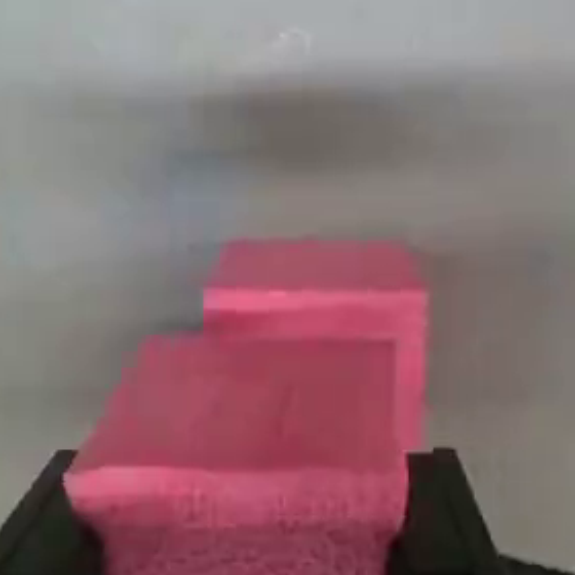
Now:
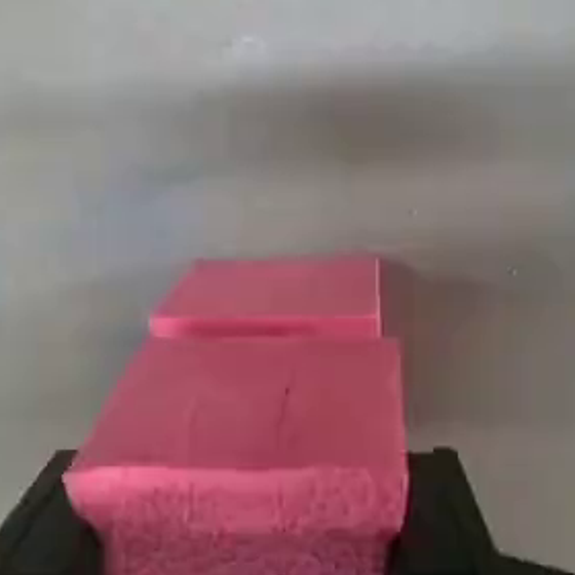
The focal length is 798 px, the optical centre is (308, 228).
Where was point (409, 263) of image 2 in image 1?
[433, 252]
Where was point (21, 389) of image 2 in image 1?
[42, 372]
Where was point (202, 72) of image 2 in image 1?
[241, 64]
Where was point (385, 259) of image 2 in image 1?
[410, 246]
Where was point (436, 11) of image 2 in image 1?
[469, 15]
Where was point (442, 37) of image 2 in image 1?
[474, 41]
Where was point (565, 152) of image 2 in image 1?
out of view
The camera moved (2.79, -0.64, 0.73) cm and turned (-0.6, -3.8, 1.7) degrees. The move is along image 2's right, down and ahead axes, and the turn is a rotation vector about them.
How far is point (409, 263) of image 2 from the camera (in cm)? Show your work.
Match in image 1: (433, 252)
Lens distortion: small
Corrected for the turn = (433, 252) rotated by (0.6, 3.8, -1.7) degrees = (488, 239)
Shift in x = 488 - 409 = 79 px
Pixels from centre = 488 - 308 = 180 px
Depth = (focal length × move right - pixels from centre × move ahead) / shift = (798 × 2.79 - 180 × 0.73) / 79 = (2226.42 - 131.4) / 79 = 2095.02 / 79 = 26.5 cm
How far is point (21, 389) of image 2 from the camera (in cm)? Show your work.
Match in image 1: (42, 372)
Lens distortion: small
Corrected for the turn = (42, 372) rotated by (0.6, 3.8, -1.7) degrees = (104, 368)
Shift in x = 104 - 21 = 83 px
Pixels from centre = 104 - 308 = -204 px
Depth = (focal length × move right - pixels from centre × move ahead) / shift = (798 × 2.79 - (-204) × 0.73) / 83 = (2226.42 - (-148.92)) / 83 = 2375.34 / 83 = 28.6 cm
